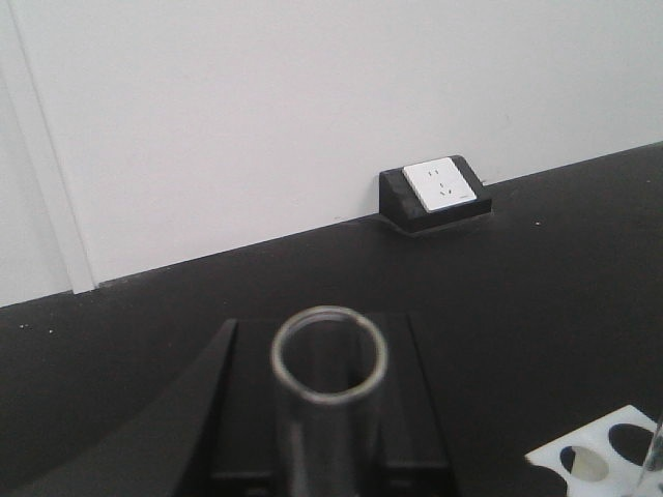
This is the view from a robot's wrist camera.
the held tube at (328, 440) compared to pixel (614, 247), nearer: The held tube at (328, 440)
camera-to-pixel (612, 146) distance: 38.0 in
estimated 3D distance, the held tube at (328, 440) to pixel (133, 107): 23.6 in
